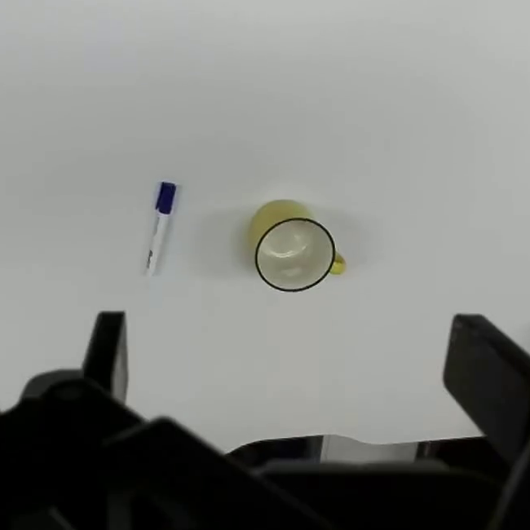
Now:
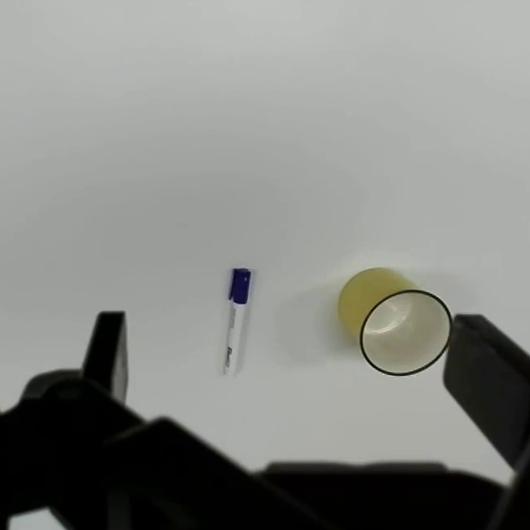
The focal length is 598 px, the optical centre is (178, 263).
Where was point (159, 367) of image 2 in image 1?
[88, 259]
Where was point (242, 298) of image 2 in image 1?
[166, 209]
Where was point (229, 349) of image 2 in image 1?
[150, 252]
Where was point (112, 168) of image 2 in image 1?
[64, 76]
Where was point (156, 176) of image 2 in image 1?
[101, 89]
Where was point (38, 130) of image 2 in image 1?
[1, 31]
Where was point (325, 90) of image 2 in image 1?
[257, 33]
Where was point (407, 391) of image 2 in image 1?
[301, 312]
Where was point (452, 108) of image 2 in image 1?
[366, 66]
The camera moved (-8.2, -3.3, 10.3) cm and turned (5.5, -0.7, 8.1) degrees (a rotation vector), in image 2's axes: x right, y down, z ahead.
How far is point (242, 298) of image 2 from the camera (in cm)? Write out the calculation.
Same point in image 1: (166, 209)
Lens distortion: small
Corrected for the turn = (166, 209) rotated by (-5.5, 0.7, -8.1) degrees = (170, 268)
Parallax in x = 170 - 242 = -72 px
Pixels from centre = 170 - 178 = -8 px
Depth = (focal length * move right - pixels from centre * move ahead) / parallax = (598 * (-8.2) - (-8) * 10.3) / (-72) = (-4903.6 - (-82.4)) / (-72) = -4821.2 / (-72) = 67.0 cm
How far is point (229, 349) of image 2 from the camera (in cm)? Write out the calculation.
Same point in image 1: (150, 252)
Lens distortion: small
Corrected for the turn = (150, 252) rotated by (-5.5, 0.7, -8.1) degrees = (160, 313)
Parallax in x = 160 - 229 = -69 px
Pixels from centre = 160 - 178 = -18 px
Depth = (focal length * move right - pixels from centre * move ahead) / parallax = (598 * (-8.2) - (-18) * 10.3) / (-69) = (-4903.6 - (-185.4)) / (-69) = -4718.2 / (-69) = 68.4 cm
